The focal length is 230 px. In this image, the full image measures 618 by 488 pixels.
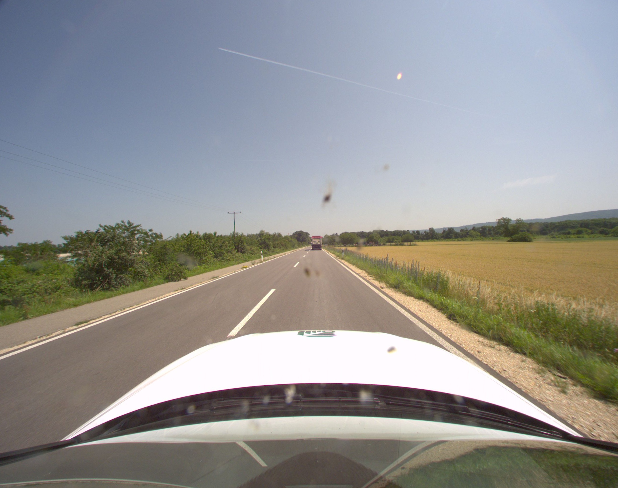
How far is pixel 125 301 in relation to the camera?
332 inches

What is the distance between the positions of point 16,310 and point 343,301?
30.6 ft

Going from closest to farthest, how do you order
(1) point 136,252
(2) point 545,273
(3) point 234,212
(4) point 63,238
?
(1) point 136,252
(2) point 545,273
(4) point 63,238
(3) point 234,212

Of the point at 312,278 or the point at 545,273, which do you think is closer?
the point at 312,278

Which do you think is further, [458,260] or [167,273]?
[458,260]

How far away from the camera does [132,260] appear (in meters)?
11.0

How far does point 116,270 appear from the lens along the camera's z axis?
10.6 meters

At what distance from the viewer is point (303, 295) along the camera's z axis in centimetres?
711

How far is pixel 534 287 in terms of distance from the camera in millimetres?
9494

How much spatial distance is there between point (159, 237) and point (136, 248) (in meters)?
38.9

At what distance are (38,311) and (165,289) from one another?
12.8ft

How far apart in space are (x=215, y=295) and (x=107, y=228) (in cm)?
4347

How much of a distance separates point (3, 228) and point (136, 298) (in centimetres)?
2671

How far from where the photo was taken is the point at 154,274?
14595mm

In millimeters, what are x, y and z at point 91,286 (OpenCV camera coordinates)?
(-9318, 1805, 9715)

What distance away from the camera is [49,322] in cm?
607

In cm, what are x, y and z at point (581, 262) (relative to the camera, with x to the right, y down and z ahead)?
(2065, 155, 1782)

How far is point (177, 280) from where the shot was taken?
1330 cm

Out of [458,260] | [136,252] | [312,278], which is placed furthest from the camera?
[458,260]

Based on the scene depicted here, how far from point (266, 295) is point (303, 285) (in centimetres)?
184

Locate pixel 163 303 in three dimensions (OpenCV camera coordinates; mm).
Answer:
(-4432, 1776, 6834)

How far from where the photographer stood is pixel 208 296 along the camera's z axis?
7.30m
